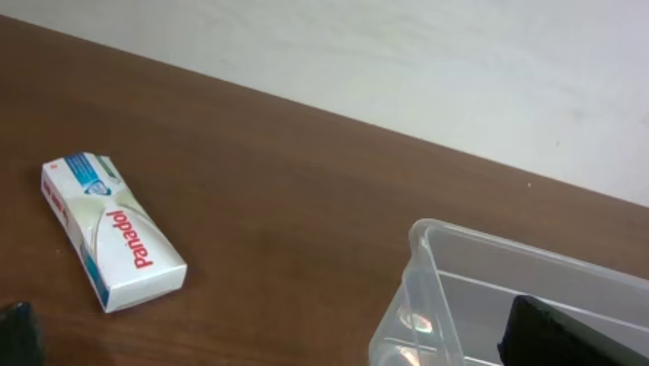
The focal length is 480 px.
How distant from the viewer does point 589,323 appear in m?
0.331

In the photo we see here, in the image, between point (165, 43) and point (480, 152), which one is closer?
point (165, 43)

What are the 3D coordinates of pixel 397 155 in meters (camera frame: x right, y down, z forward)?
(0.087, -0.034, 0.593)

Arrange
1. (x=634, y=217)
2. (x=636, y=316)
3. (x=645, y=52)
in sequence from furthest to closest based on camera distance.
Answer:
1. (x=634, y=217)
2. (x=645, y=52)
3. (x=636, y=316)

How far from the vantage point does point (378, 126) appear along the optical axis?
64.8 cm

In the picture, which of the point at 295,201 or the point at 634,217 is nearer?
the point at 295,201

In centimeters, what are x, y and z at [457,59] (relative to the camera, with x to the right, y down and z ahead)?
(16.5, -15.4, 60.7)

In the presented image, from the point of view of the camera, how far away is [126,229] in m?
0.291

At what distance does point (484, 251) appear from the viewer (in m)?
0.295

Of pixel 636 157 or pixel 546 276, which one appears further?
pixel 636 157

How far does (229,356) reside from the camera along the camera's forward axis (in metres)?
0.283

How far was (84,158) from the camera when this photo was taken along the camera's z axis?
32.8cm

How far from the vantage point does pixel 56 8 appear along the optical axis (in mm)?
537

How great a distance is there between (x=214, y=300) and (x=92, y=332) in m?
0.078

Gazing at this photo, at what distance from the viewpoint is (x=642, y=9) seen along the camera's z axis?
58.8cm

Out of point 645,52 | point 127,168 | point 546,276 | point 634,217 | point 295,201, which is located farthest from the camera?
point 634,217

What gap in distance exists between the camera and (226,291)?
1.059 feet

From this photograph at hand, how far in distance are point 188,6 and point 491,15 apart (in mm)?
363

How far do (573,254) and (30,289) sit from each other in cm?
51.6

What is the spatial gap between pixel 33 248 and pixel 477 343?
0.296m

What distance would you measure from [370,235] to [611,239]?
1.121ft

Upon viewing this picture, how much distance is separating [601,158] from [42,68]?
717mm

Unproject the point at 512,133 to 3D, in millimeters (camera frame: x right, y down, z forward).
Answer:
(250, -68, 666)
